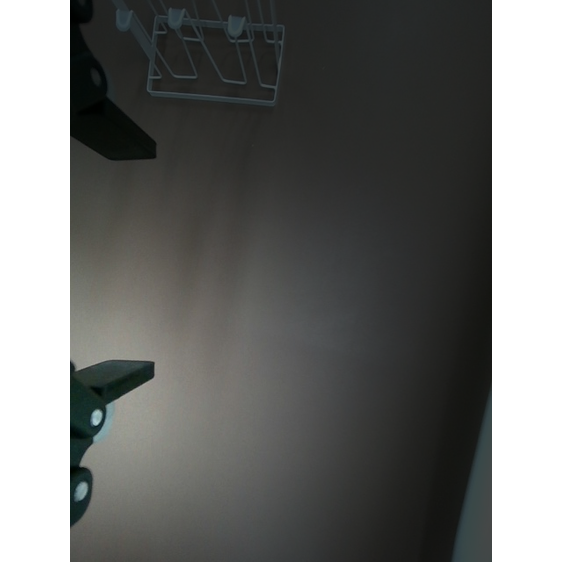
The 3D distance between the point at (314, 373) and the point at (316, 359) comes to 26 millimetres.
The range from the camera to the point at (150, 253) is 600 millimetres.
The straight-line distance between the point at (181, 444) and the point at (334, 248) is 433 millimetres.
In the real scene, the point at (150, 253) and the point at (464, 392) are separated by 583 millimetres, point to point.
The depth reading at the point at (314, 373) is 577 millimetres.
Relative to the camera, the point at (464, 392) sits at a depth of 556 millimetres.
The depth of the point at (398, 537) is 564 millimetres.
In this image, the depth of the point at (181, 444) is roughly 595 millimetres.
